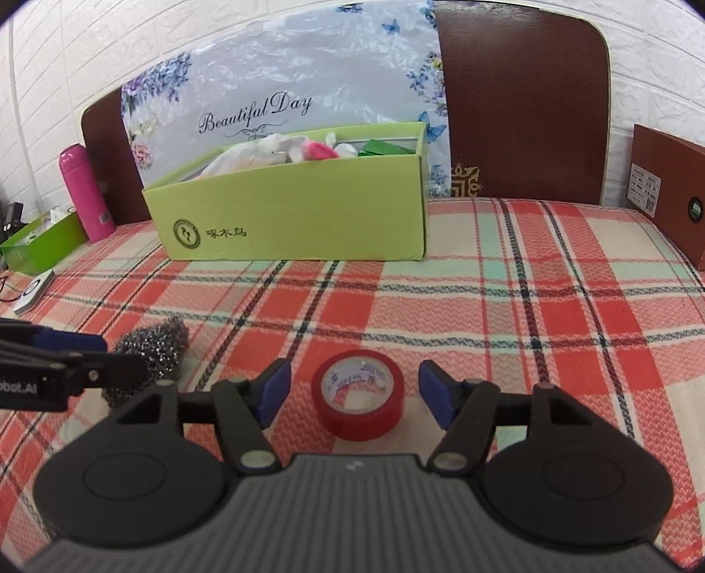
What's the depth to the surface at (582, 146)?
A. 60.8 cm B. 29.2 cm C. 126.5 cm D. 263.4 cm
B. 29.2 cm
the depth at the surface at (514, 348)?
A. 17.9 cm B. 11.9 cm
A. 17.9 cm
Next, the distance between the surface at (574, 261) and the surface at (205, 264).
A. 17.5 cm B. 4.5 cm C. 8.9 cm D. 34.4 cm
D. 34.4 cm
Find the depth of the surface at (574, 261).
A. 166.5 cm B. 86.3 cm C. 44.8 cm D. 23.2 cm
D. 23.2 cm
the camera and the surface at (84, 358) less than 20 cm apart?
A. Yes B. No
A. Yes
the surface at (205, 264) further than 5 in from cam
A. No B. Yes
B. Yes
